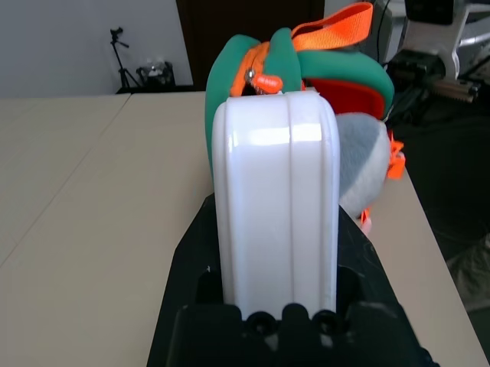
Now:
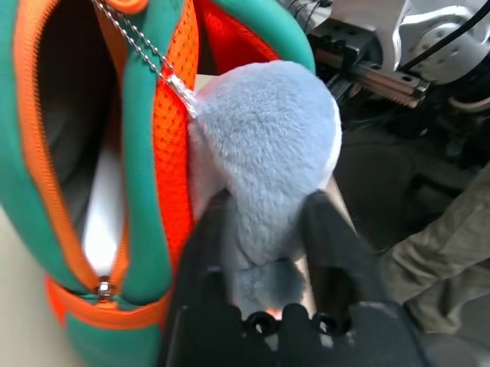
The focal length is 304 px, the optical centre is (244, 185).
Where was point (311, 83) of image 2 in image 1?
[376, 122]
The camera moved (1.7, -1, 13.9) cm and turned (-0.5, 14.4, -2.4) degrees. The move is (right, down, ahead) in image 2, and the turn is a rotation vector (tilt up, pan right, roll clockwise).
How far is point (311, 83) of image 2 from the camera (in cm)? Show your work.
In image 1: (376, 122)
Lens distortion: small
Corrected for the turn = (376, 122) rotated by (0.5, -14.4, 2.4) degrees = (295, 128)
Disparity in y = 128 - 83 = 45 px
Pixels from centre = 128 - 185 = -57 px
Depth = (focal length * move down - pixels from centre * move ahead) / disparity = (304 * (-1) - (-57) * 13.9) / 45 = (-304 - (-792.3)) / 45 = 488.3 / 45 = 10.9 cm
